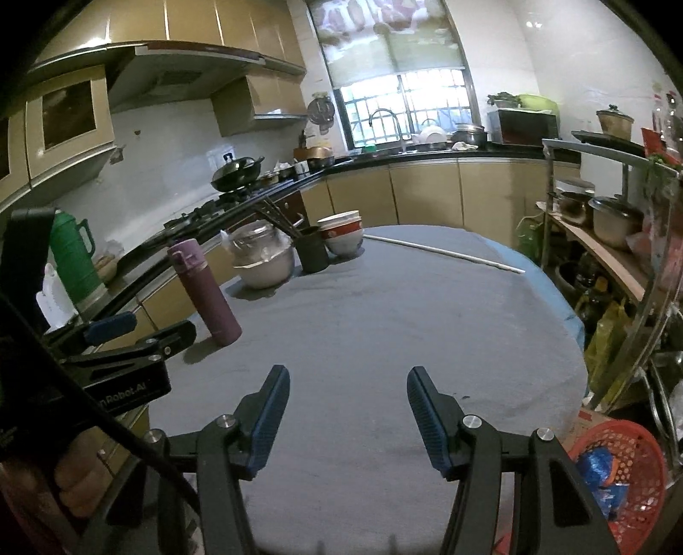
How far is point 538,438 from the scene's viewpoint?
0.208ft

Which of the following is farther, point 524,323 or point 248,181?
point 248,181

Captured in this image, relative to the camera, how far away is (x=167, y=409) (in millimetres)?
366

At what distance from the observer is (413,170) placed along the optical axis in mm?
1404

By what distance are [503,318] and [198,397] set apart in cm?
53.2

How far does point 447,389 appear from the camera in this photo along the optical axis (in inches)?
11.93

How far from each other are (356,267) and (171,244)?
0.645 m

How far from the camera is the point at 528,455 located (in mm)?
62

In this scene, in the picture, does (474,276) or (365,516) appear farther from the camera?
(474,276)

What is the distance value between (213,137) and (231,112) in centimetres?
20.4

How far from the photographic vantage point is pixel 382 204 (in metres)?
1.589

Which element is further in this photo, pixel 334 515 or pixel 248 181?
pixel 248 181

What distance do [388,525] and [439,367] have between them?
0.217 meters

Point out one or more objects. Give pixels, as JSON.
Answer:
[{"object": "red basket", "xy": [636, 448]}]

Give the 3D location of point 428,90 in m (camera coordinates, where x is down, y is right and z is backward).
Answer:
(-1.777, 0.697, -1.603)

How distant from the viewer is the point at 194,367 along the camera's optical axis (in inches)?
17.83

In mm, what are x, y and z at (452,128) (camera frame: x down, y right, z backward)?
(-1466, 910, -1747)

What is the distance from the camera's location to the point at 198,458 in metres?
0.061
